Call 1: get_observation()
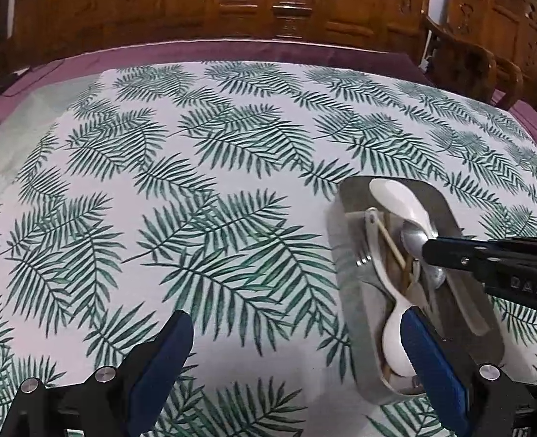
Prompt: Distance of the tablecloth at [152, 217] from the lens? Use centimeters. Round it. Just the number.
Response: 31

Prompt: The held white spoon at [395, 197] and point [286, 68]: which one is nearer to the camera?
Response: held white spoon at [395, 197]

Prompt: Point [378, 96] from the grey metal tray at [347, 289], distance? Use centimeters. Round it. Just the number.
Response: 45

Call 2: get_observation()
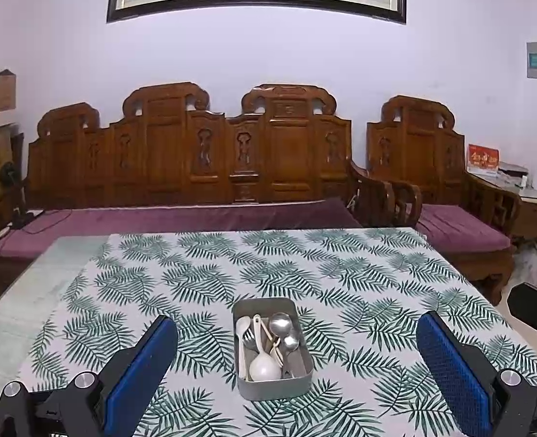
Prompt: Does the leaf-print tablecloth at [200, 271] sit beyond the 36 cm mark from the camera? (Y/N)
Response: Y

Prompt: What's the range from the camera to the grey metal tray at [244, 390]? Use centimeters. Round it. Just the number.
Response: 41

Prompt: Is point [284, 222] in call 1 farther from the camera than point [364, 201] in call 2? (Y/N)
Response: N

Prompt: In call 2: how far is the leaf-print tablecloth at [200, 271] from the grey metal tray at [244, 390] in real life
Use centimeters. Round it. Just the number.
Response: 42

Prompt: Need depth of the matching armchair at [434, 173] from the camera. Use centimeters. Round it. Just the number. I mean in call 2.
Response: 165

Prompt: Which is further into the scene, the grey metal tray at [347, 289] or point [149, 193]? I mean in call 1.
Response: point [149, 193]

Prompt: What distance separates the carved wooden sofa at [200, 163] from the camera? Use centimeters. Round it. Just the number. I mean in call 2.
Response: 161

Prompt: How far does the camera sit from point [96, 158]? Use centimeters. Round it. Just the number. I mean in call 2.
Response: 158

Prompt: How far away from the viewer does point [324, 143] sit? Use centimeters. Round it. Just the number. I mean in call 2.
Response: 162

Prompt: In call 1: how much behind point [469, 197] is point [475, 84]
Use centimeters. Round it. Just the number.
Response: 34

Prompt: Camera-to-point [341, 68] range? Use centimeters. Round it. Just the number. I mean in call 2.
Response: 154

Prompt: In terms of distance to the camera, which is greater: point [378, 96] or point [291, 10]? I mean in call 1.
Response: point [291, 10]

